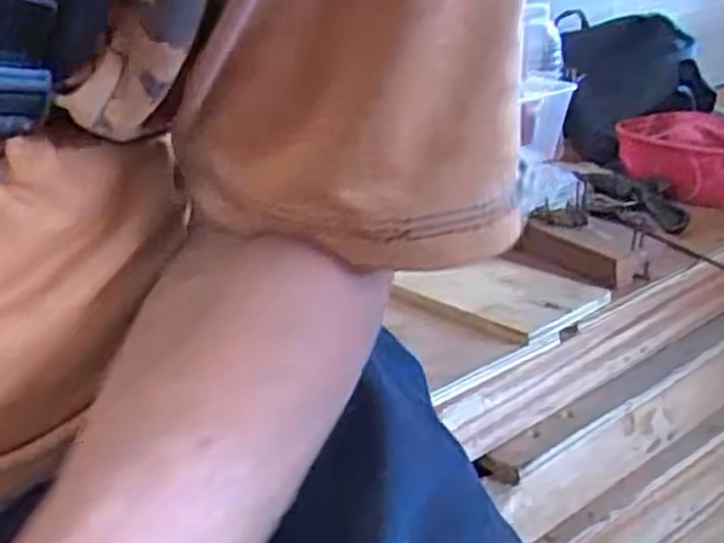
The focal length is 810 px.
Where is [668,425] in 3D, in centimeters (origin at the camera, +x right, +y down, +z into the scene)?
(24.2, 12.1, 64.2)

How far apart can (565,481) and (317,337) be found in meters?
0.36

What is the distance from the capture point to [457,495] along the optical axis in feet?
0.92

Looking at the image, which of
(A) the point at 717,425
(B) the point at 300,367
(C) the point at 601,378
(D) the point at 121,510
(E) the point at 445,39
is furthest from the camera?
(A) the point at 717,425

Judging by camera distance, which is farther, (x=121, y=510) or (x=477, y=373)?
(x=477, y=373)

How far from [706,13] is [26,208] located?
1.25 metres

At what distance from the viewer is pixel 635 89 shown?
95.2cm

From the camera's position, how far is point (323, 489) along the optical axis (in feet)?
0.87

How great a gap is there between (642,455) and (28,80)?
0.56 m

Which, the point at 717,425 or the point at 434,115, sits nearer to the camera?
the point at 434,115

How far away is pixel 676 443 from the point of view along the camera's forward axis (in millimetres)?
667

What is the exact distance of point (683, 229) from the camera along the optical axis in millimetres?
733

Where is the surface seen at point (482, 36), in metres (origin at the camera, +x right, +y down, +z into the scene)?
(0.033, -0.065, 0.223)

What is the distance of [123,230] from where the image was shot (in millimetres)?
283

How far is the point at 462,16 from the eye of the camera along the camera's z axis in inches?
8.58

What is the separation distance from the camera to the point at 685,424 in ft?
2.15

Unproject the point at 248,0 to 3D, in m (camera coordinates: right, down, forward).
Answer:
(-0.030, -0.071, 0.212)

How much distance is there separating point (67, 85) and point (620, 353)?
48.8 centimetres

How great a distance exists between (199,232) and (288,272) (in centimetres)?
5.4

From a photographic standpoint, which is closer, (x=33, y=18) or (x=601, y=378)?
(x=33, y=18)

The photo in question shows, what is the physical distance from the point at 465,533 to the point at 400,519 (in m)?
0.03

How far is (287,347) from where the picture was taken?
0.800 ft

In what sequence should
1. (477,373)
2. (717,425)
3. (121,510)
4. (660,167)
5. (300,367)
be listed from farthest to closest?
(660,167)
(717,425)
(477,373)
(300,367)
(121,510)
